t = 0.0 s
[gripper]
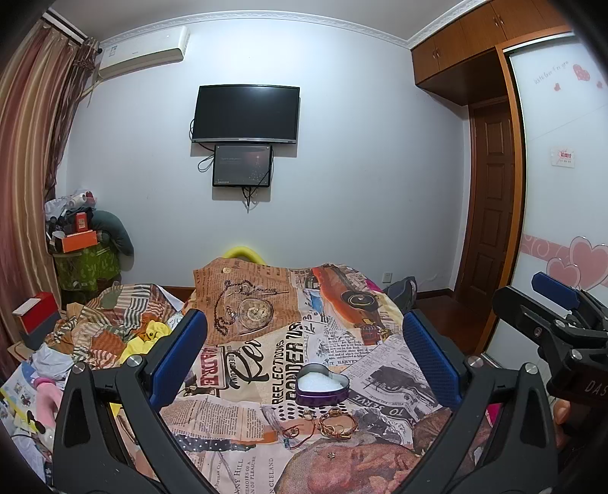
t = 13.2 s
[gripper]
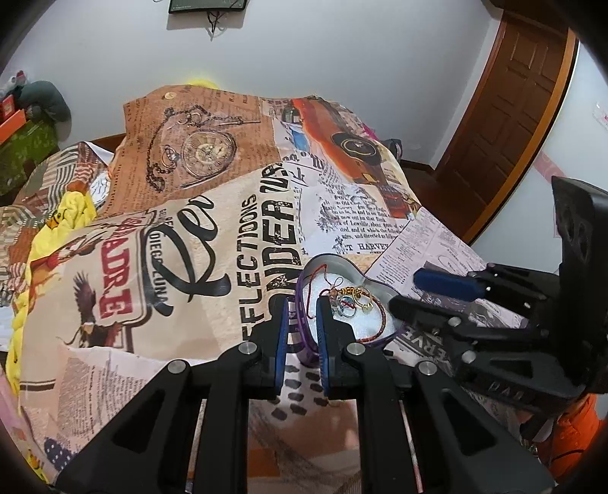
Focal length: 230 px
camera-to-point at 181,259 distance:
0.2 m.
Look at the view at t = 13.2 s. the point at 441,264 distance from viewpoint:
0.3 m.
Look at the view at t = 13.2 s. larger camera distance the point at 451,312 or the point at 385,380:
The point at 451,312.
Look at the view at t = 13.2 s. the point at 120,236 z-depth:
0.2 m.
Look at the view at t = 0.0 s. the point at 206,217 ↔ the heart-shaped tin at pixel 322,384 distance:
1.5 m.
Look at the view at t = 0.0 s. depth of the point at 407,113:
1.7 m.
